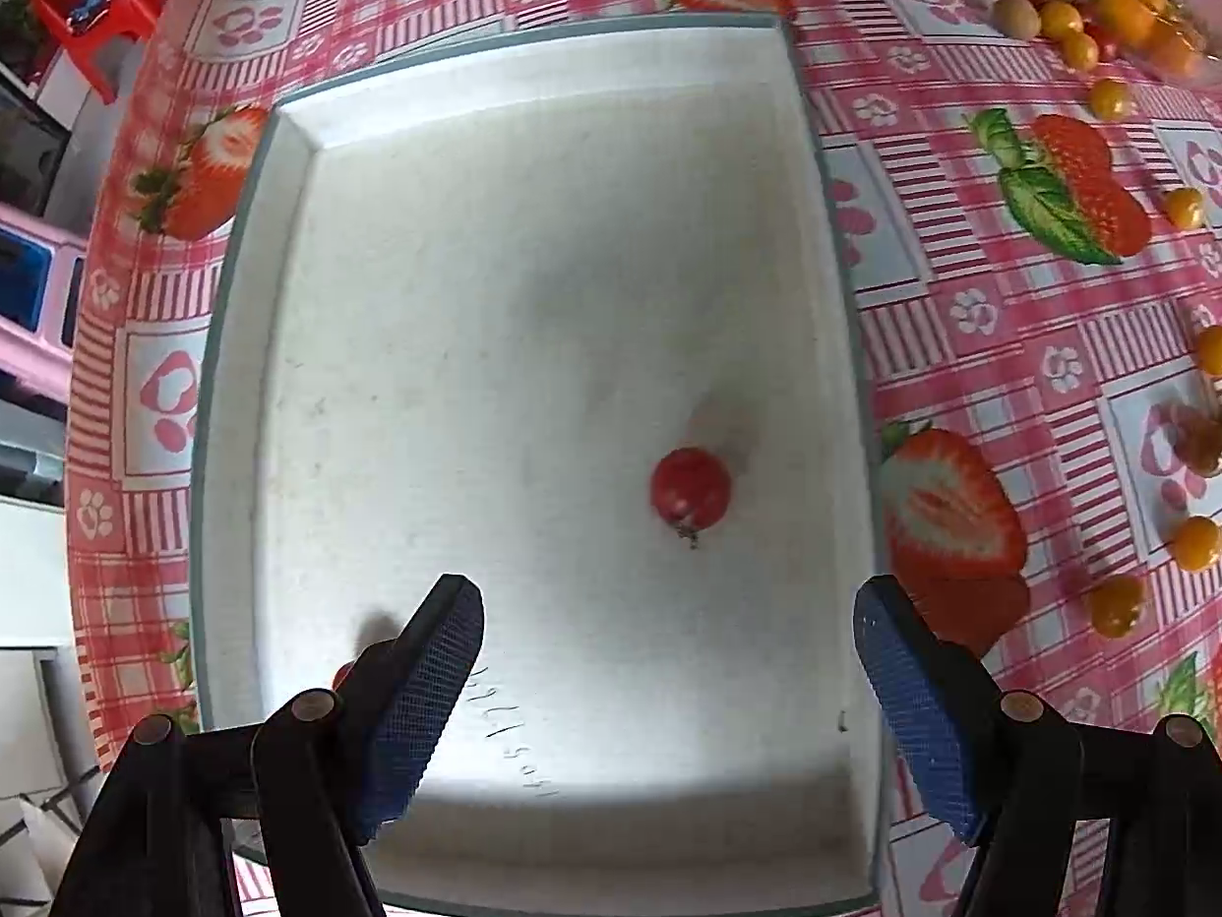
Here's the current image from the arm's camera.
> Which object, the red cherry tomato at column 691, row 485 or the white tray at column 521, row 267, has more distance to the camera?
The white tray
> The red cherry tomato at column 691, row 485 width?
23 mm
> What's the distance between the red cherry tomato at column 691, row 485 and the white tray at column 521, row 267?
97 mm
